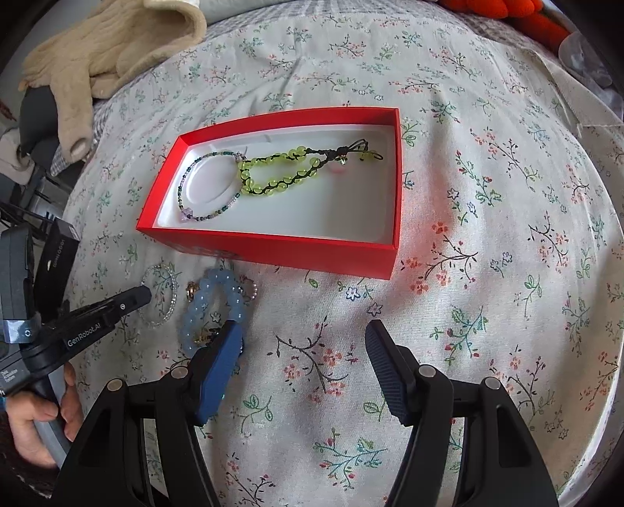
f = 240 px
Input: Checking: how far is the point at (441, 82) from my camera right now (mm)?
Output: Somewhere near 187 mm.
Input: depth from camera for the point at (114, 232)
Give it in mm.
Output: I'd estimate 235 mm.
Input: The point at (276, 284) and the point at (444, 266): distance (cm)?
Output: Straight line: 11.4 cm.
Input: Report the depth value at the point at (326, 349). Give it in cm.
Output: I'd say 14.5 cm.
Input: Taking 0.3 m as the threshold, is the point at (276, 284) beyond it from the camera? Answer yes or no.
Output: No.
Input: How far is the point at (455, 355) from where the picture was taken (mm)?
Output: 124 mm, roughly.
